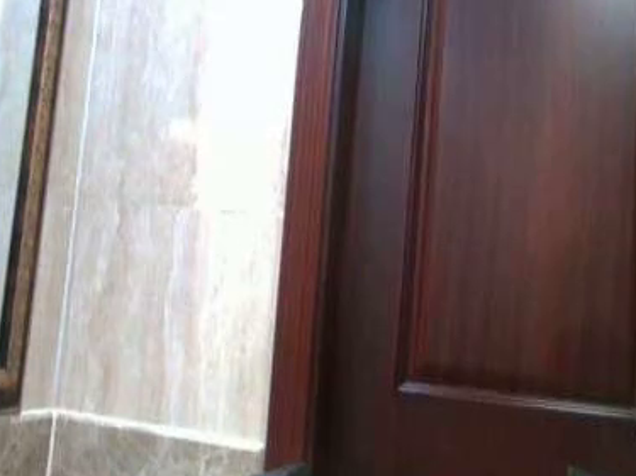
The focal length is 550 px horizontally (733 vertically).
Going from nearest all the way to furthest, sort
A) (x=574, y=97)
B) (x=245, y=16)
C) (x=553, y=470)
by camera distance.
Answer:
(x=553, y=470)
(x=574, y=97)
(x=245, y=16)

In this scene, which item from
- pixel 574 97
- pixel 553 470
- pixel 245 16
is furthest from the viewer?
pixel 245 16

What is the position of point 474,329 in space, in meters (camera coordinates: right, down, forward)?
(0.277, 0.121, 0.950)

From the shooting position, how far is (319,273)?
920 mm

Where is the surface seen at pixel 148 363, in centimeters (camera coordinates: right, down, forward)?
(-28.3, 16.1, 98.6)

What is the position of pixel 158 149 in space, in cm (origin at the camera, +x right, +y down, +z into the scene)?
(-27.7, -11.6, 105.3)

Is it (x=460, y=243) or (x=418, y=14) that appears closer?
(x=460, y=243)

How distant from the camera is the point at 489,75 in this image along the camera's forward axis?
1013mm

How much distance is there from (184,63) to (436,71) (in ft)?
1.511

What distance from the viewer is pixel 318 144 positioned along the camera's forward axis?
3.117ft

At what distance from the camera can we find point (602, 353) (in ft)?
2.910

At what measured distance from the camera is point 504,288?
0.947 m

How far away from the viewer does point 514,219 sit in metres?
0.962

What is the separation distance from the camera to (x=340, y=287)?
100.5 centimetres

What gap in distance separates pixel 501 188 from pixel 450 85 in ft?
0.578

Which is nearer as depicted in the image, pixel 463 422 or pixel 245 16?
pixel 463 422

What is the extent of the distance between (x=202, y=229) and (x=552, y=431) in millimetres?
659

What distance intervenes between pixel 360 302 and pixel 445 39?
405 mm

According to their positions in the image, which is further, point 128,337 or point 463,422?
point 128,337

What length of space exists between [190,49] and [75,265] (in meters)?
0.352

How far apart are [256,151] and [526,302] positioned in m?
0.515

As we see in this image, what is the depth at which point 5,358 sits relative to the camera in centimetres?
90.1

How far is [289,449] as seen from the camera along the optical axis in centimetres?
88.4
